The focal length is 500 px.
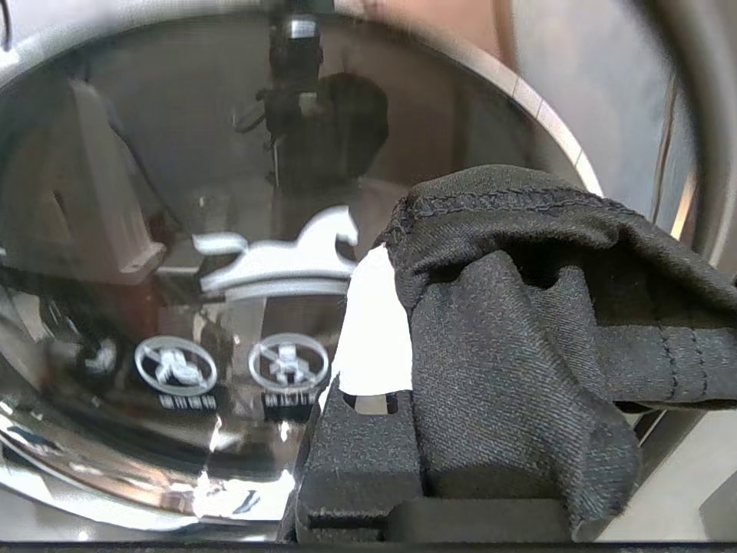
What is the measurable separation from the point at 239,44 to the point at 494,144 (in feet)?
0.412

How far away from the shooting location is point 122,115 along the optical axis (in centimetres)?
21.8

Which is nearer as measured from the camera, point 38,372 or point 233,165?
point 233,165

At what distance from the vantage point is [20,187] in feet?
0.771

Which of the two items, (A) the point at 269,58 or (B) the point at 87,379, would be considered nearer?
(A) the point at 269,58

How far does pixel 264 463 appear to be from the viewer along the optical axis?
0.415 m

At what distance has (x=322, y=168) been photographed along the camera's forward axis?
0.247m

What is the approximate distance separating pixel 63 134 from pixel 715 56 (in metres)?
0.294

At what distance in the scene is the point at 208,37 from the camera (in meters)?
0.199

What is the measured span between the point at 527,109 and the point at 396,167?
0.067 meters

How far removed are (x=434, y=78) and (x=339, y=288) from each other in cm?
13.3

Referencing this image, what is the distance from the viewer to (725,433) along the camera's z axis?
0.455m

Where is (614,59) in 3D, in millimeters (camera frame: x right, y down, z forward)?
(108, -95, 218)

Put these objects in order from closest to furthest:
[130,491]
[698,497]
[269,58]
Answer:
[269,58]
[130,491]
[698,497]

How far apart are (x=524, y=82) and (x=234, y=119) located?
0.132 metres

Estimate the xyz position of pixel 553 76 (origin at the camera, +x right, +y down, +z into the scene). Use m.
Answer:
(0.082, -0.089, 0.221)

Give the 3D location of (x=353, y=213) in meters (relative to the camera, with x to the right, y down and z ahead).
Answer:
(-0.008, -0.033, 0.267)

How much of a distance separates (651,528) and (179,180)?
0.648 metres

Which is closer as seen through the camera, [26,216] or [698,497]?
[26,216]

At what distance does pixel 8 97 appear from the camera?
0.205 m

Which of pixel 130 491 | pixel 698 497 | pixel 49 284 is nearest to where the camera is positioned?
pixel 49 284

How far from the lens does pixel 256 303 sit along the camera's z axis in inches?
11.81

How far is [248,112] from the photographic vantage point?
8.81 inches
